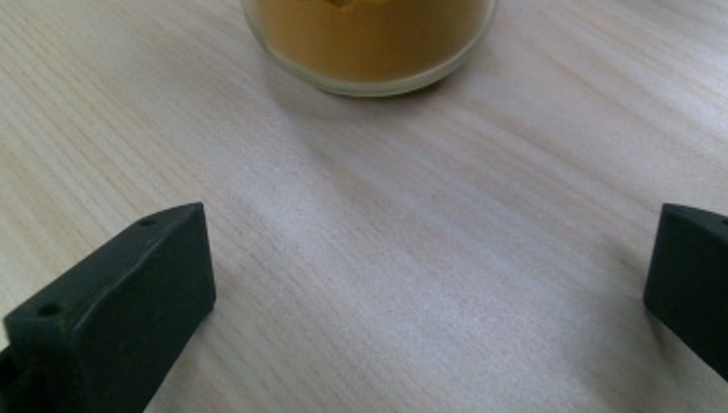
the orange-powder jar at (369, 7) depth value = 12.5 cm
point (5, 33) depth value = 17.4 cm
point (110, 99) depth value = 16.1 cm
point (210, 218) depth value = 13.8 cm
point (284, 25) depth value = 13.8 cm
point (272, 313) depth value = 12.4 cm
